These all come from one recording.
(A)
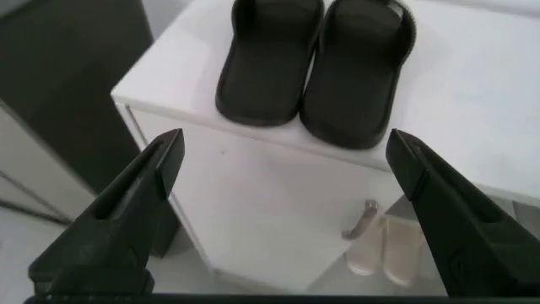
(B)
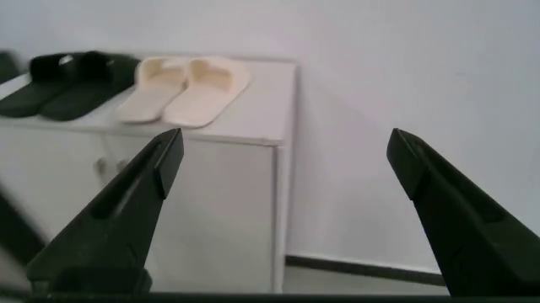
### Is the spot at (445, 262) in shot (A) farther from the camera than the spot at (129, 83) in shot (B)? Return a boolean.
false

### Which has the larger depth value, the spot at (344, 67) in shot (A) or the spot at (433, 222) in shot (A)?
the spot at (344, 67) in shot (A)

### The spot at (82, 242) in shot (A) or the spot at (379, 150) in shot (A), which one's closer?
the spot at (82, 242) in shot (A)

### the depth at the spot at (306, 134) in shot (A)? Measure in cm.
24.9 cm

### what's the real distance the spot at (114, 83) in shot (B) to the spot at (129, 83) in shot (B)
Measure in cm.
2.9 cm

